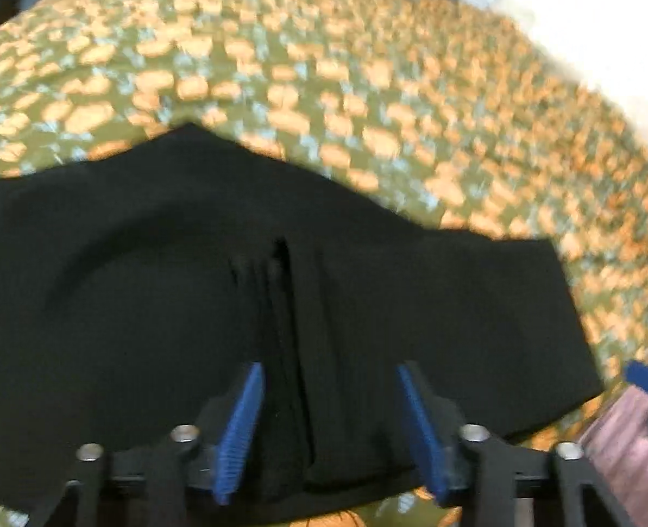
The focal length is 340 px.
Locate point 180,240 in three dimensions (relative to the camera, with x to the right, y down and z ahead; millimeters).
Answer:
(-83, -14, 182)

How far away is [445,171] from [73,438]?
0.412 meters

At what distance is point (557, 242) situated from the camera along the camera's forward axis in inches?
14.36

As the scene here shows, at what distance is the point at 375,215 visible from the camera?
23.8 centimetres

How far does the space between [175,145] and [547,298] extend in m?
0.323

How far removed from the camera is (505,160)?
1.523 feet

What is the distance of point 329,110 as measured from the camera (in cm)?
35.9

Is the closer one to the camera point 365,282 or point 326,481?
point 326,481

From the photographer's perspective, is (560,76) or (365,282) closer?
(365,282)

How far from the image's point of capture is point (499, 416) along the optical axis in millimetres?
177

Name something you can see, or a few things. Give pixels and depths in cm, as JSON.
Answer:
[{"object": "green pumpkin-print cover", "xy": [332, 68], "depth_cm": 40.2}]

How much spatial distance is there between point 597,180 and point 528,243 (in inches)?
23.64

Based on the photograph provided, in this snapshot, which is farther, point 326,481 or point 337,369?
point 337,369

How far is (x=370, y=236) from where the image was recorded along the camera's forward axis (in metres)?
0.229

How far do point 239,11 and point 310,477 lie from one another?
712 millimetres

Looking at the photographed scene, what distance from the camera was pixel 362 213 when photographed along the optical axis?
235 millimetres

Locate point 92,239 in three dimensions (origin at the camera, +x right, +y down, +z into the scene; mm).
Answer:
(-134, -16, 161)

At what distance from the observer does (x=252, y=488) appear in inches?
5.10
